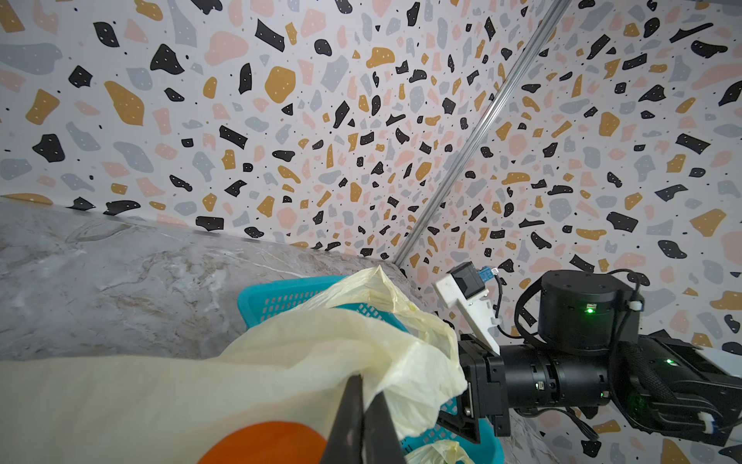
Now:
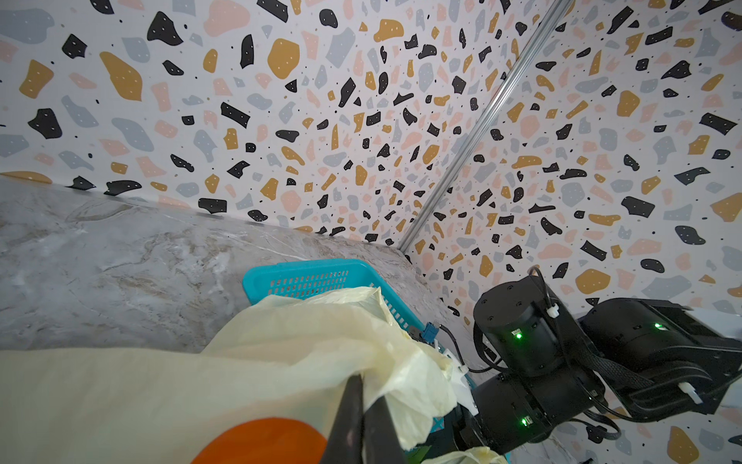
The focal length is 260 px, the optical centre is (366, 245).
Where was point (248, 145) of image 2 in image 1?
[245, 165]
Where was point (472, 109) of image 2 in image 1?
[462, 128]
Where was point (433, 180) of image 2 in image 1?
[426, 196]
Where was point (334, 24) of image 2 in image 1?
[328, 53]
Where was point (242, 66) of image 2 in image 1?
[241, 92]
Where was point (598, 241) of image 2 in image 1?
[585, 254]
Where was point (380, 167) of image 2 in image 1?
[374, 184]
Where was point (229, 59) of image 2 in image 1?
[228, 86]
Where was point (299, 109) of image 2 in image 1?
[295, 131]
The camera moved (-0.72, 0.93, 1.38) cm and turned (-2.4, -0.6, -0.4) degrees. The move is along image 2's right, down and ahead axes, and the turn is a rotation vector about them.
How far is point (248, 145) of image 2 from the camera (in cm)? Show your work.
In image 1: (245, 165)
Lens distortion: small
Corrected for the turn = (245, 165) rotated by (2.4, 0.6, 0.4) degrees = (247, 152)
Parallax in y = 152 - 145 = 7 px, too small to triangulate
Depth by eye ≈ 55.2 cm
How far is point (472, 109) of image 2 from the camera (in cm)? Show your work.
In image 1: (462, 128)
Lens distortion: small, but non-square pixels can throw off triangulation
Depth by eye ≈ 80.5 cm
